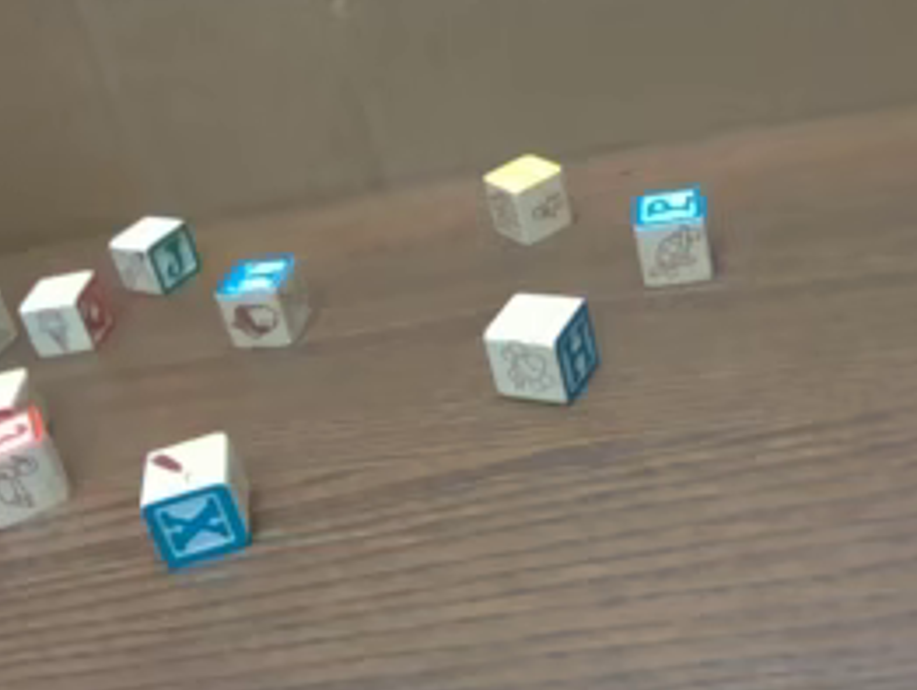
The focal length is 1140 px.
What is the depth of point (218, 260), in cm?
62.5
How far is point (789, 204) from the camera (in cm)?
53.3
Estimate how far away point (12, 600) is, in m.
0.41
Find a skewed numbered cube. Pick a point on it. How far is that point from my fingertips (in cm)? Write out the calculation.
Where the fingertips would meet: pixel (464, 623), depth ≈ 9.5 cm
Skewed numbered cube: pixel (540, 345), depth ≈ 42.2 cm
Forward = object depth − fingertip depth = 42.2 − 9.5 = 32.7 cm
Right of the fingertips ≈ 2.8 cm
Down from the fingertips ≈ 1.7 cm
Straight-line distance = √(forward² + right² + down²) = √(32.7² + 2.8² + 1.7²) = 32.9 cm
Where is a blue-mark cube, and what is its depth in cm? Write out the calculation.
Pixel: (190, 474)
Opposite edges: (179, 447), (212, 558)
Size in pixels = √((212 − 179)² + (558 − 447)²) = 116 px
Real size ≈ 4.0 cm
Distance = focal length × real size / size in pixels = 1140 × 4.0 / 116 = 39.3 cm
